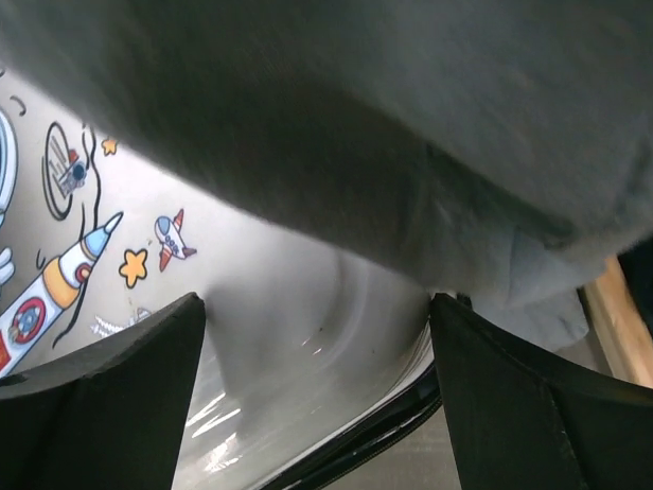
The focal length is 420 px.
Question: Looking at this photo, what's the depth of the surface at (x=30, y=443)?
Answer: 5.6 centimeters

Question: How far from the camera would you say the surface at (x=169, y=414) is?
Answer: 10.6 centimeters

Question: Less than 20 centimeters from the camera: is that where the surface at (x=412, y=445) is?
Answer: no

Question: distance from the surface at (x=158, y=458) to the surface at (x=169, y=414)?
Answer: 1.1 centimeters

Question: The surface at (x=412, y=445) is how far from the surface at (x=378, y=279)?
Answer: 24.1 centimeters

